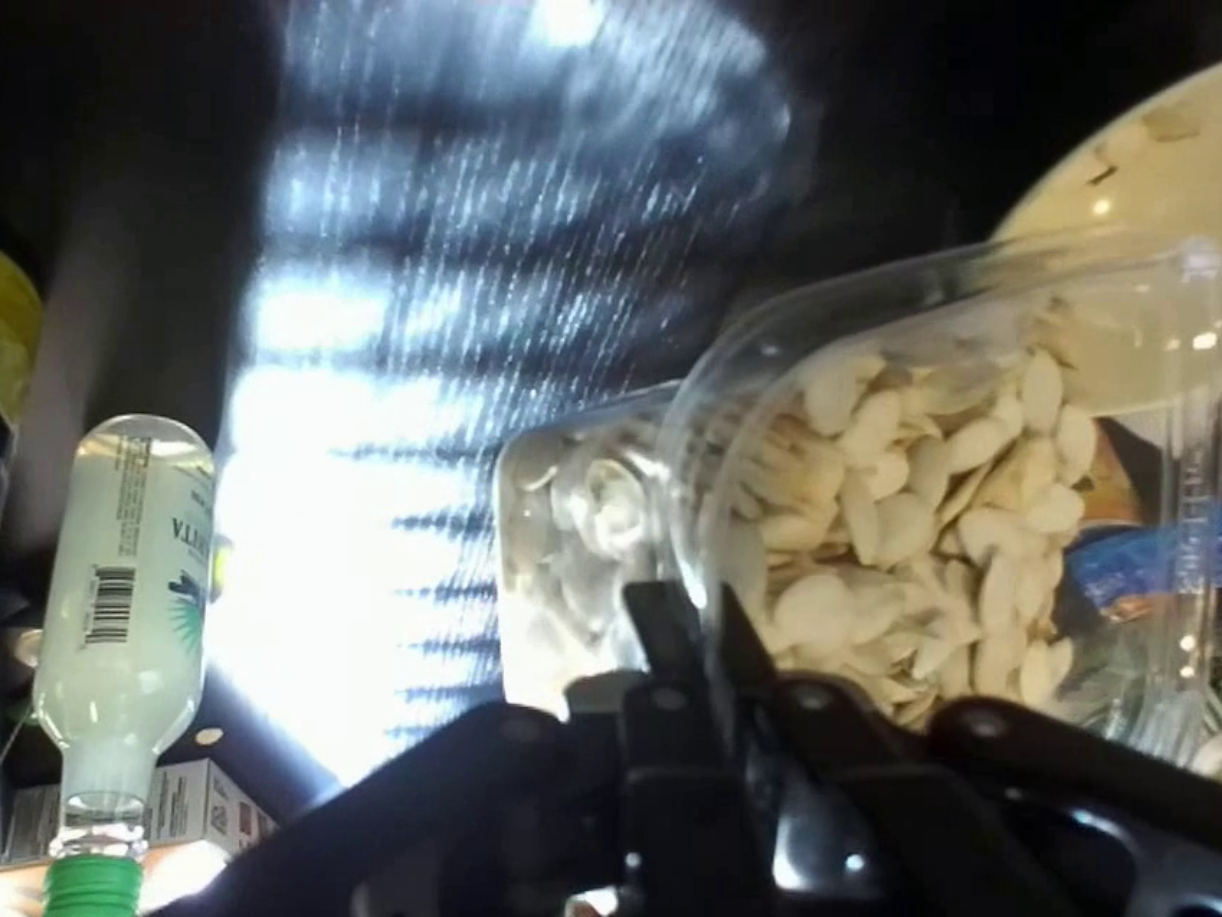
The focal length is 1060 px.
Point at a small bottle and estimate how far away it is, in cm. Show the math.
Pixel: (118, 678)
Endpoints: (37, 670), (200, 694)
Apparent size = √((200 − 37)² + (694 − 670)²) = 165 px
Actual size ≈ 4.8 cm
Distance from the camera = focal length × actual size ÷ apparent size = 1060 × 4.8 ÷ 165 = 30.8 cm
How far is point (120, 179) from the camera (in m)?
0.29
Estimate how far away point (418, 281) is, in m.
0.33
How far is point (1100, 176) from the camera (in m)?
0.31
